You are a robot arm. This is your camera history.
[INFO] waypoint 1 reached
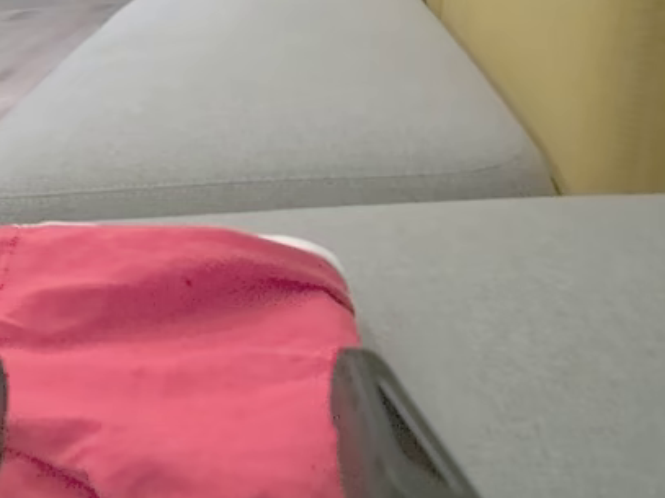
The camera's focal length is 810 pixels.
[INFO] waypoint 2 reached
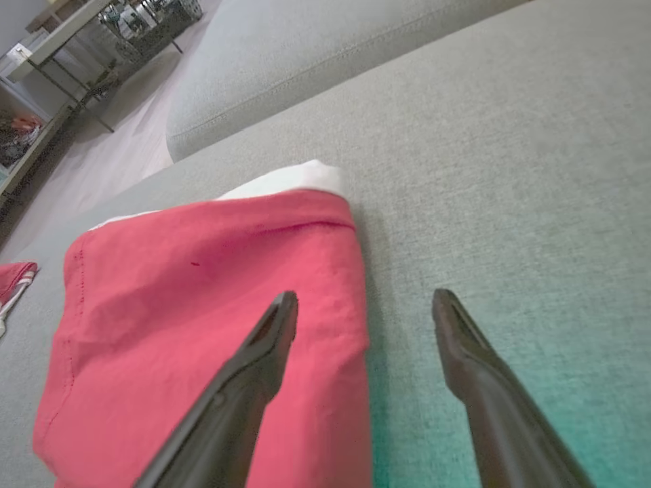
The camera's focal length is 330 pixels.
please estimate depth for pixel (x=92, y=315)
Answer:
Roughly 160 mm
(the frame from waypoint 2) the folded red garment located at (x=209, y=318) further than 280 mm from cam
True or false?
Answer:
False
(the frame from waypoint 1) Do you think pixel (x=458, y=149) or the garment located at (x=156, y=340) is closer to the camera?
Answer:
The garment located at (x=156, y=340)
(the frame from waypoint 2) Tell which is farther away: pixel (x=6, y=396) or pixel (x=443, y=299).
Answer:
Pixel (x=6, y=396)
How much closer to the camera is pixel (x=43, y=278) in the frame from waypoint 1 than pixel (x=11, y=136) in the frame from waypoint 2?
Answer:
1888 mm
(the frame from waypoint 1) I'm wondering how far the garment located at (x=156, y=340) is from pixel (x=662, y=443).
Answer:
Roughly 180 mm
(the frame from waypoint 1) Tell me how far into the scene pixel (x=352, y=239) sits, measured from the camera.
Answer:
Roughly 457 mm
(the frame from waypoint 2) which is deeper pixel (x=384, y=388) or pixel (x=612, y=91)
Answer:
Pixel (x=612, y=91)
